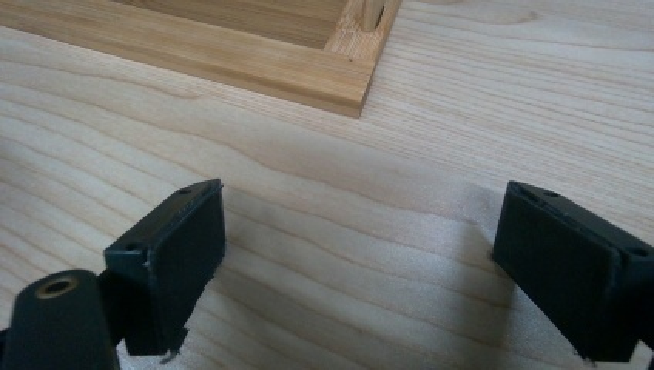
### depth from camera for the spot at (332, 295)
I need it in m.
It's 0.094 m away.

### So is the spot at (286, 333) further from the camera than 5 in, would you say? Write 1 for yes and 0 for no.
0

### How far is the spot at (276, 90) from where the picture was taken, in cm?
Roughly 12.3 cm from the viewpoint.

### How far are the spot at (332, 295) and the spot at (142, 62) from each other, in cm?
Roughly 11.8 cm in a straight line.

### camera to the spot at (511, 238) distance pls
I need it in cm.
Close to 8.2 cm.

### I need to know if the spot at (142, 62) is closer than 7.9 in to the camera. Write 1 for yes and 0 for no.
1

